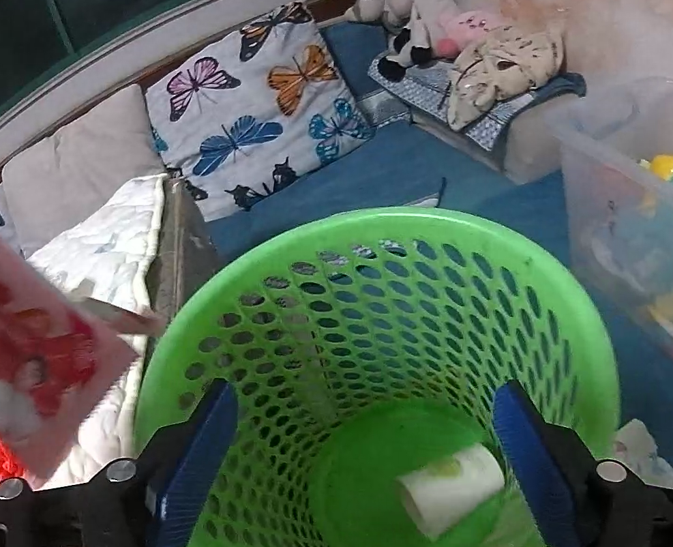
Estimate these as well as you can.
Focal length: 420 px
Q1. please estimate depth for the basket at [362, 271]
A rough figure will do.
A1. About 33 centimeters from the camera.

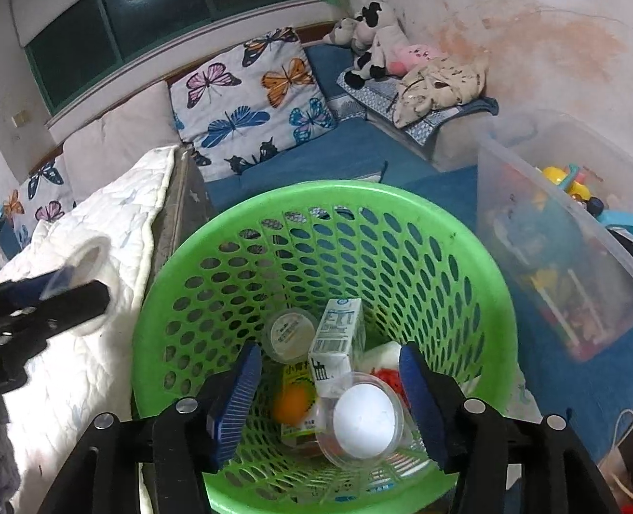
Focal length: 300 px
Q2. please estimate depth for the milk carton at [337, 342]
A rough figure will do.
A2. About 28 centimeters from the camera.

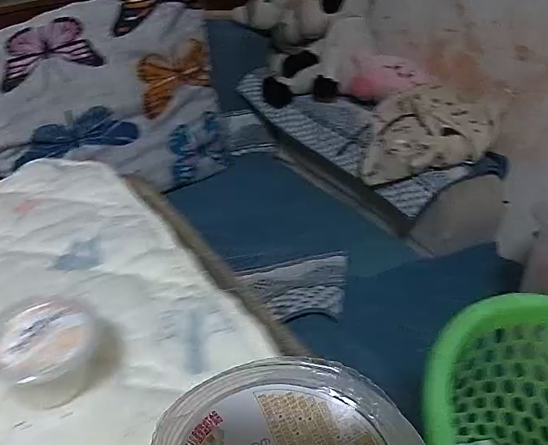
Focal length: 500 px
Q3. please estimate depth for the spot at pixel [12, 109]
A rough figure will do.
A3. About 90 centimeters from the camera.

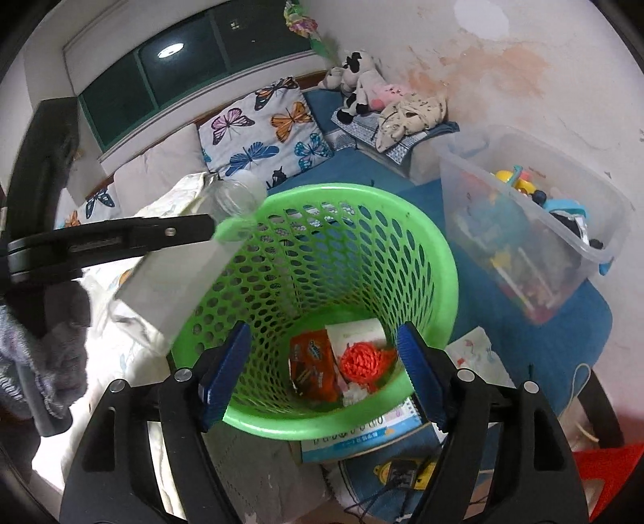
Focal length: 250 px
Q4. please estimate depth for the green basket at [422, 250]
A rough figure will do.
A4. About 23 centimeters from the camera.

